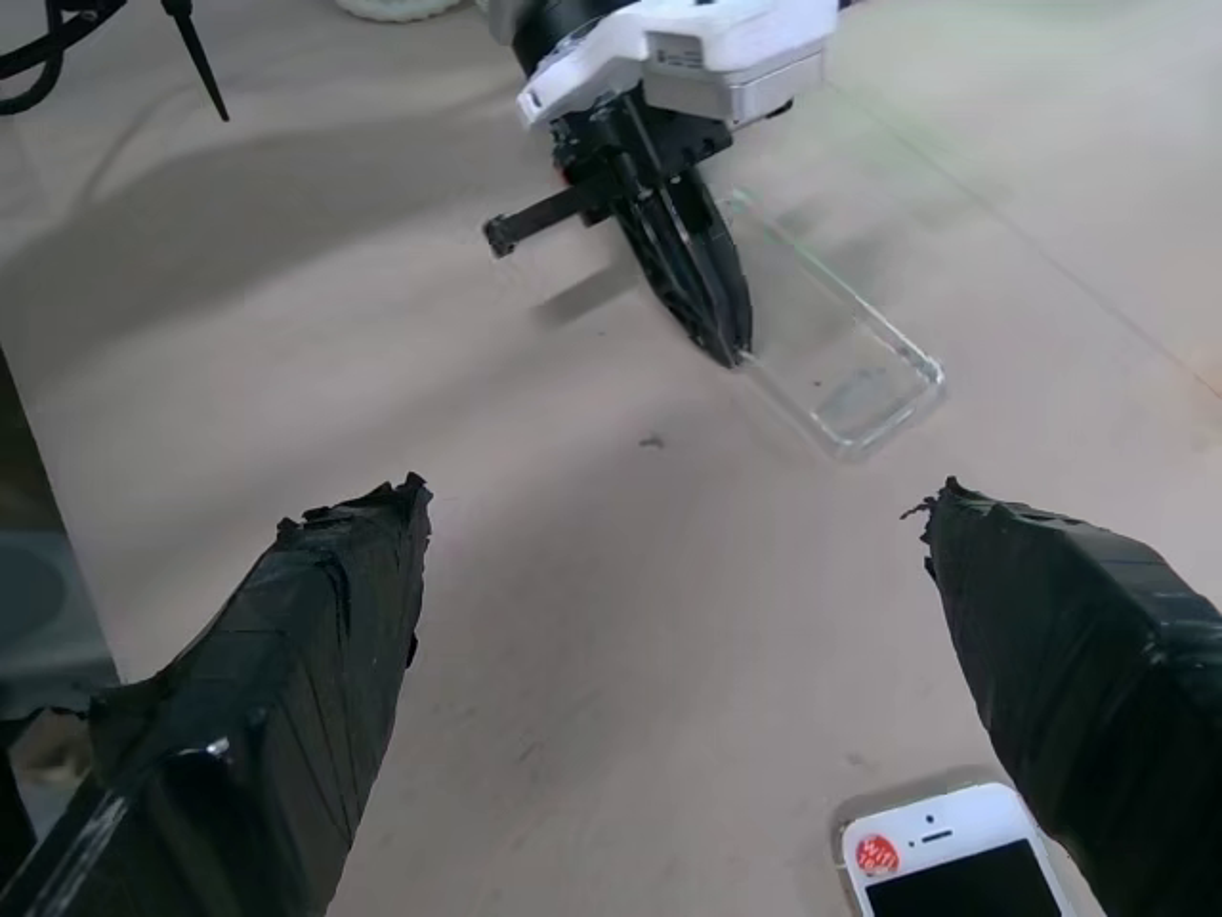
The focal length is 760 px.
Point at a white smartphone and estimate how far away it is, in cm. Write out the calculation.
Position in the image: (957, 854)
Endpoints: (842, 850), (1045, 850)
Size in pixels = 1045 - 842 = 203 px
Physical size: about 5.5 cm
Distance = focal length * physical size / size in pixels = 760 * 5.5 / 203 = 20.6 cm
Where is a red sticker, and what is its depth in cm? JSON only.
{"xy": [875, 854], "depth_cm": 20.0}
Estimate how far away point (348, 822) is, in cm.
7.6
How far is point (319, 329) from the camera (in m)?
0.281
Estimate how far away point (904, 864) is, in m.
0.199
